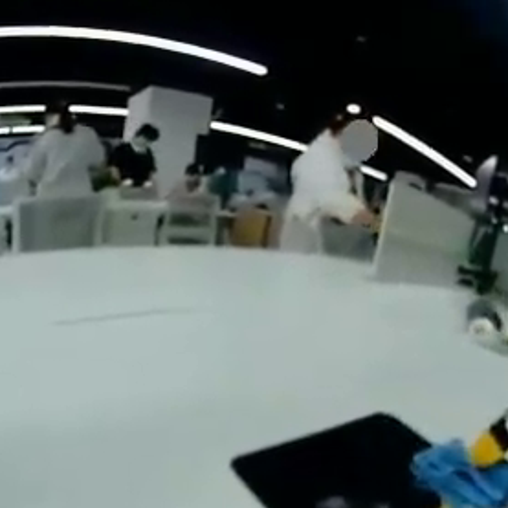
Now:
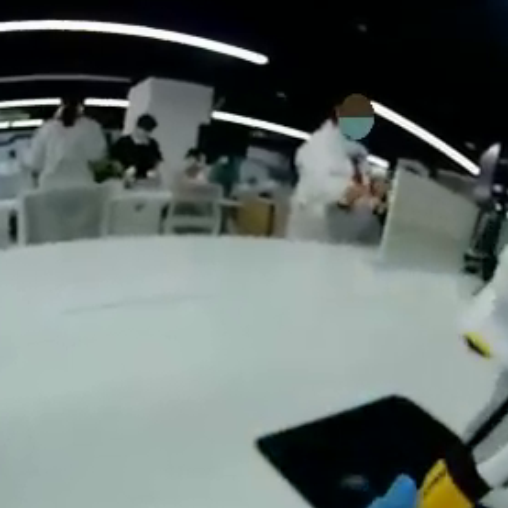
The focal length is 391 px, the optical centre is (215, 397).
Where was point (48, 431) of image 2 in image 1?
[28, 445]
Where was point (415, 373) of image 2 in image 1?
[405, 389]
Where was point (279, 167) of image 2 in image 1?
[277, 179]
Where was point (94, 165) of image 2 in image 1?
[92, 173]
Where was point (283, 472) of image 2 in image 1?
[258, 493]
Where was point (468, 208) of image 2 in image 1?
[464, 220]
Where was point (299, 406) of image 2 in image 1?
[283, 423]
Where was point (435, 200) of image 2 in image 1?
[431, 213]
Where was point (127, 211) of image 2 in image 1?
[123, 220]
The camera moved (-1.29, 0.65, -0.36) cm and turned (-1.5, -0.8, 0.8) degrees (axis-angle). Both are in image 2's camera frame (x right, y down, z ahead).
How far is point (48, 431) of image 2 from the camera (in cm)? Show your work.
Same point in image 1: (28, 445)
Lens distortion: too large to triangulate
Depth by eye ≈ 32.9 cm
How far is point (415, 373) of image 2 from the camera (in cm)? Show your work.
Same point in image 1: (405, 389)
Lens distortion: too large to triangulate
Depth by eye ≈ 52.2 cm
